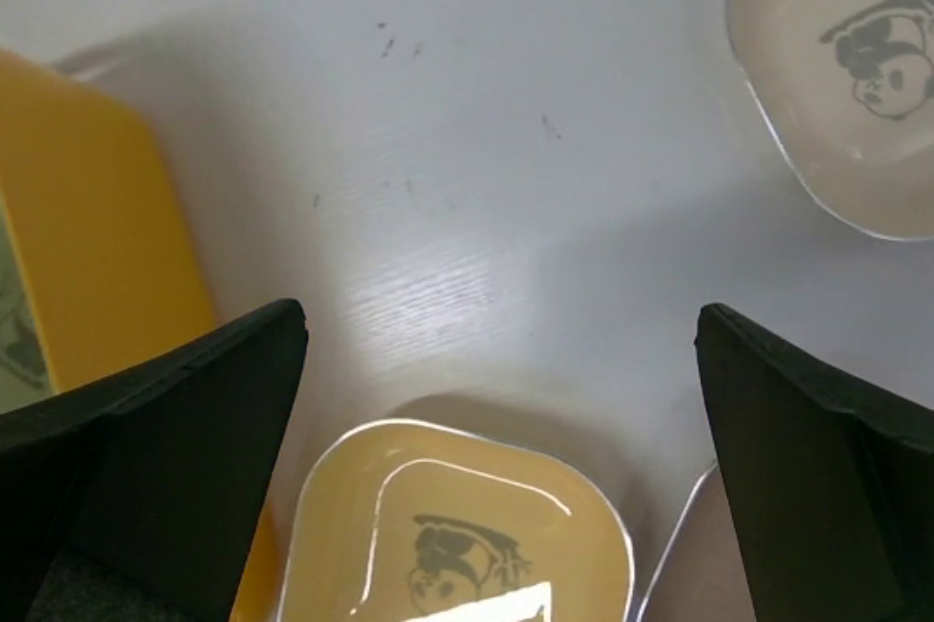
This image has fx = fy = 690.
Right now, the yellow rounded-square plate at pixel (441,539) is 20.7 cm from the gripper tips.
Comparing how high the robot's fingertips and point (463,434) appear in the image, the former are higher.
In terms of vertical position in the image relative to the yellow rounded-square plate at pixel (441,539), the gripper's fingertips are further up.
